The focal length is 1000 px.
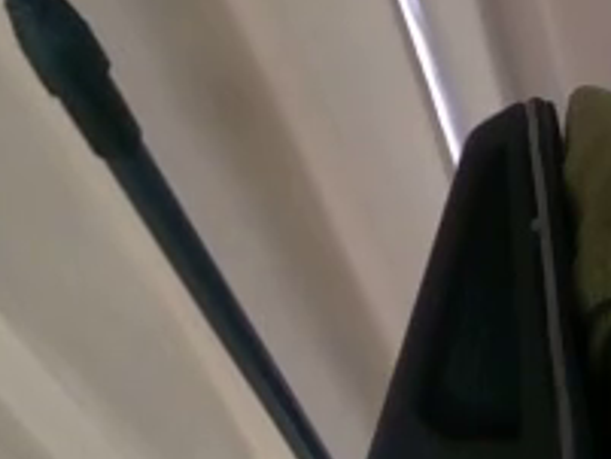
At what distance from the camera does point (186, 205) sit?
0.859m

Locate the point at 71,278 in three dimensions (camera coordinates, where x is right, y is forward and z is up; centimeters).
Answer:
(-19.7, 93.0, -4.1)

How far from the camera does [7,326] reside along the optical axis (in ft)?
3.012

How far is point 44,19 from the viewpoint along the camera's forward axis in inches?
19.39

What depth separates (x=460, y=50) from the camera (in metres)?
0.712

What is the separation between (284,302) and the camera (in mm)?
983

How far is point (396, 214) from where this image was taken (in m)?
0.883

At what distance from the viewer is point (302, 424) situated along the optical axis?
2.466 ft

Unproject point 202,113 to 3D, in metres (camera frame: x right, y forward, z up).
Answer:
(-0.077, 0.818, 0.092)

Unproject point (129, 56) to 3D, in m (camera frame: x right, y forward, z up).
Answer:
(-0.123, 0.756, 0.126)

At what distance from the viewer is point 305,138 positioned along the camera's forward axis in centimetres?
85.8

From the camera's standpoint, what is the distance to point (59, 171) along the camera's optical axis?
861 mm
